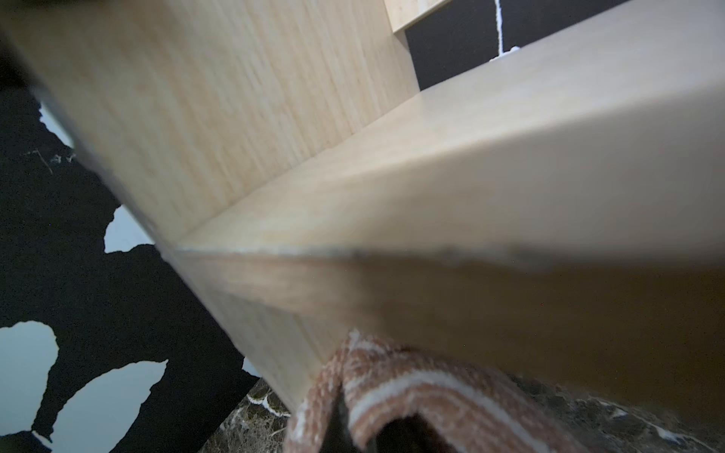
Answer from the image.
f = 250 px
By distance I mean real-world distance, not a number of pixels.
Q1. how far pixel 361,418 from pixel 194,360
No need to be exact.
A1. They're about 367 mm apart.

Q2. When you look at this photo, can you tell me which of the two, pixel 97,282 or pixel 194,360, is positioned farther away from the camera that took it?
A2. Pixel 194,360.

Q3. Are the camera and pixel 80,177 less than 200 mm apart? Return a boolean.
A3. False

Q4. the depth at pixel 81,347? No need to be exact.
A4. 264 mm, roughly.

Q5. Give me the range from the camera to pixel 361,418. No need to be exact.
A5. Pixel 361,418 sits about 61 mm away.

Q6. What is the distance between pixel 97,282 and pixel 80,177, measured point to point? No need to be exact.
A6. It's about 103 mm.

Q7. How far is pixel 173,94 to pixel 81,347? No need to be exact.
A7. My estimate is 339 mm.

